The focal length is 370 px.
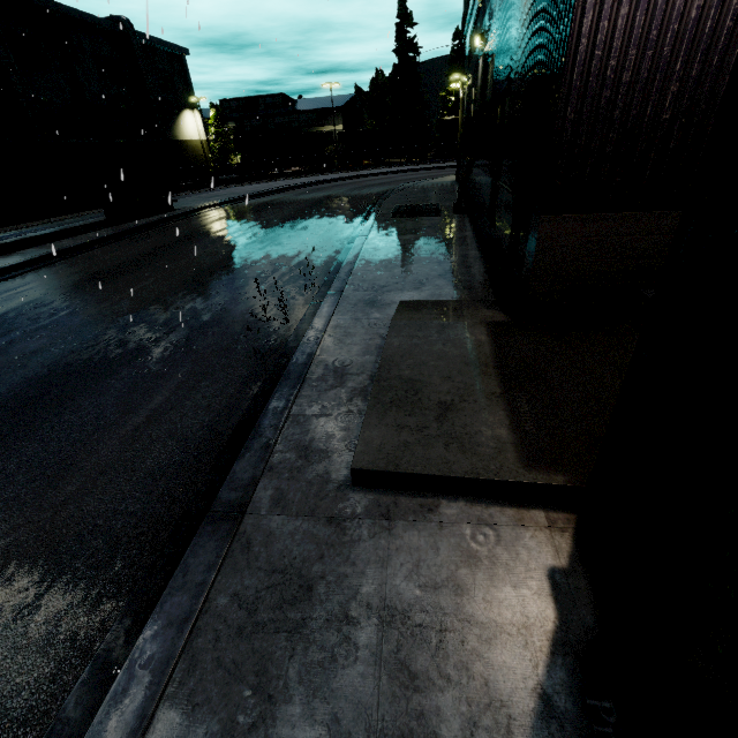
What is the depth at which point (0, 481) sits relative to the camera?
4.09 metres

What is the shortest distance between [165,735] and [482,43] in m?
17.8

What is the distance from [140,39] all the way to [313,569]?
63.3 metres

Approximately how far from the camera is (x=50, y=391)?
568 centimetres

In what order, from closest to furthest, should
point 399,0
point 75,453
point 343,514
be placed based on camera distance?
point 343,514
point 75,453
point 399,0

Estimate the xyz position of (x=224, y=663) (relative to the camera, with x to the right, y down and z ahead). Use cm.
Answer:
(-89, 181, 226)

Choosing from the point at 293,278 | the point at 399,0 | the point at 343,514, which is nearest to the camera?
the point at 343,514

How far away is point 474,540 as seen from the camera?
2.85 metres

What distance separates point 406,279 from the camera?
8.33 meters

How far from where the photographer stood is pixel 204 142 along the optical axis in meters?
56.4

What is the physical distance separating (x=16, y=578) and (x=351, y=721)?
308 centimetres

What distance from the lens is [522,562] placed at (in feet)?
8.79

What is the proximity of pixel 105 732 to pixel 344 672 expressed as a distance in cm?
131

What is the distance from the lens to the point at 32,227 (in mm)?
20953

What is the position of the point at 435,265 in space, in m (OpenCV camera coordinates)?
(1.64, -2.55, 9.10)

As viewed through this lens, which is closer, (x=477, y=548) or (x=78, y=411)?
(x=477, y=548)

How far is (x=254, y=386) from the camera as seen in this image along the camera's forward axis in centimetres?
541

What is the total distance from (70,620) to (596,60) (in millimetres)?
7078

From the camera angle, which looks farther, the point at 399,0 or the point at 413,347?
the point at 399,0

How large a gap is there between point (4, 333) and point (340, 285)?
7204mm

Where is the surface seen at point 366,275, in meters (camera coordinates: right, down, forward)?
(-0.07, -2.25, 8.82)

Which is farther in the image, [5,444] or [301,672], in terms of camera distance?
[5,444]

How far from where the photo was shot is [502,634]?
7.54 feet
